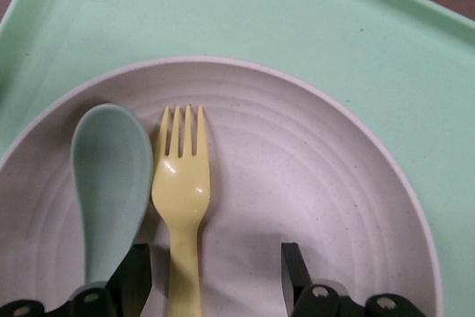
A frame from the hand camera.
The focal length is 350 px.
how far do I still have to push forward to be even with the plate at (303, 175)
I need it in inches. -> 0.2 in
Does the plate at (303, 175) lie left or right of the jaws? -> right
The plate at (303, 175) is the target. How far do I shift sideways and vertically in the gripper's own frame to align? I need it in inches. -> right by 1.6 in, up by 1.5 in
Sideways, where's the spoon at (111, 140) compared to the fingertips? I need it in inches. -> left by 1.9 in
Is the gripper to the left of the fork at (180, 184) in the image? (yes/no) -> no
